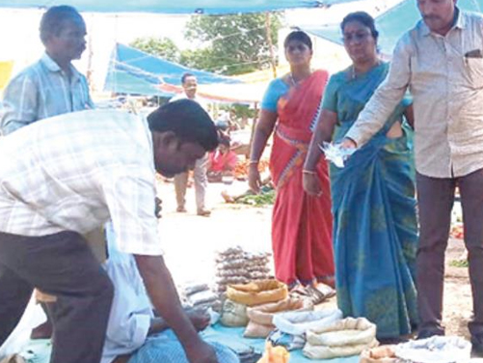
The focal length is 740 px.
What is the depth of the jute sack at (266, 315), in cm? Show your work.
Edges: (246, 323), (304, 307)
Physical size ≈ 32.3 cm
Size in the image = √((304 - 246)² + (323 - 307)²) = 60 px
Distance = focal length · physical size / size in the image = 740 · 32.3 / 60 = 398.4 cm
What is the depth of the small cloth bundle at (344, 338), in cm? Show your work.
Edges: (302, 349), (377, 340)
Physical size ≈ 36.7 cm
Size in the image = √((377 - 302)² + (349 - 340)²) = 76 px
Distance = focal length · physical size / size in the image = 740 · 36.7 / 76 = 357.3 cm
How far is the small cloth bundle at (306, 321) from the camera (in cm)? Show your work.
Edges: (273, 323), (342, 315)
Physical size ≈ 36.0 cm
Size in the image = √((342 - 273)² + (323 - 315)²) = 69 px
Distance = focal length · physical size / size in the image = 740 · 36.0 / 69 = 386.1 cm
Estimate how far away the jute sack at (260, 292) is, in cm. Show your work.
Edges: (226, 298), (287, 287)
Physical size ≈ 35.3 cm
Size in the image = √((287 - 226)² + (298 - 287)²) = 62 px
Distance = focal length · physical size / size in the image = 740 · 35.3 / 62 = 421.3 cm
